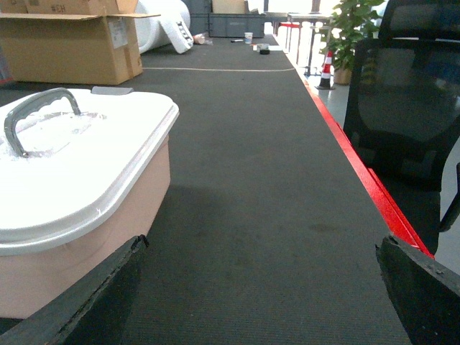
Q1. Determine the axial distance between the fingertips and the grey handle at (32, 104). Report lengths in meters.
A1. About 0.241 meters.

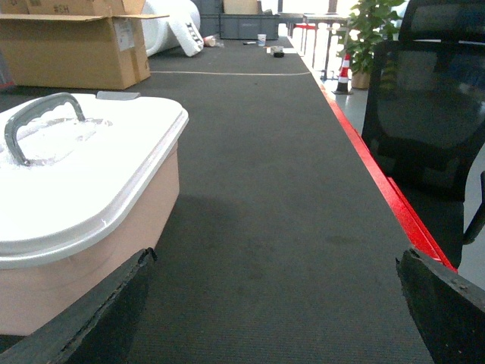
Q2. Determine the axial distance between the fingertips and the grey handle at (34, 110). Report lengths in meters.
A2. About 0.243 meters.

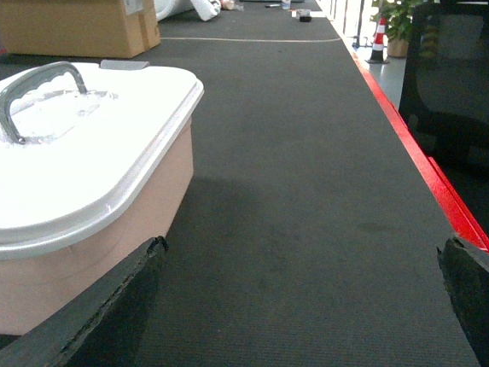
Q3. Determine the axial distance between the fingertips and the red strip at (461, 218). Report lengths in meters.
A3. About 0.285 meters.

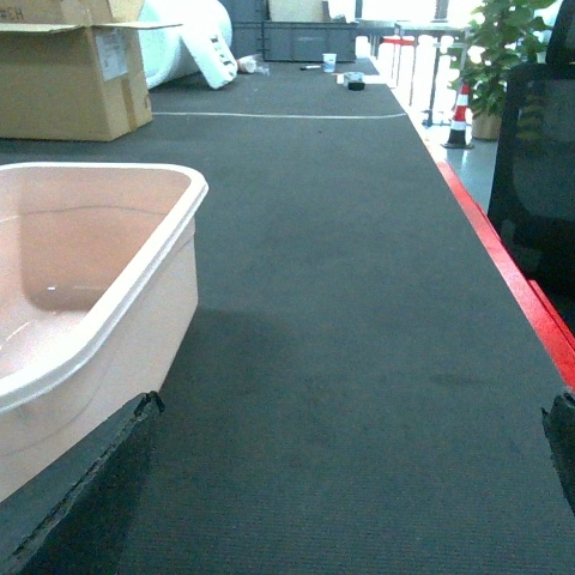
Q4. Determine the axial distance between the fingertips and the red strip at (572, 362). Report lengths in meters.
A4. About 0.288 meters.

